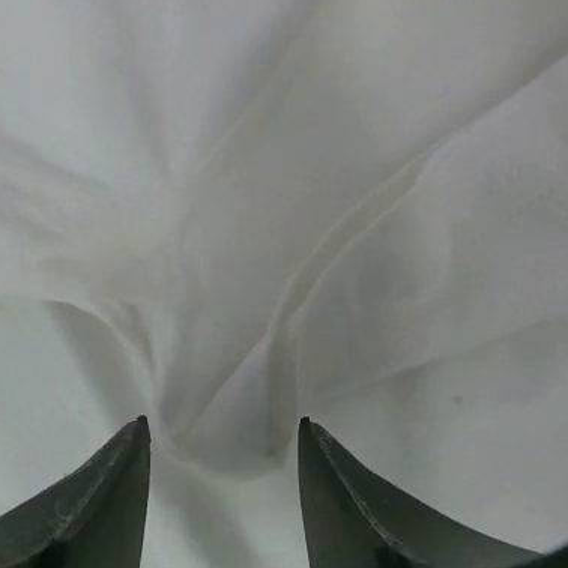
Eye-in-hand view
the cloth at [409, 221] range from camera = 0.146m.
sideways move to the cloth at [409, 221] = 0.046m right.
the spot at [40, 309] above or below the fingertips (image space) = Above.
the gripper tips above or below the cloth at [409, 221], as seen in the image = Below.
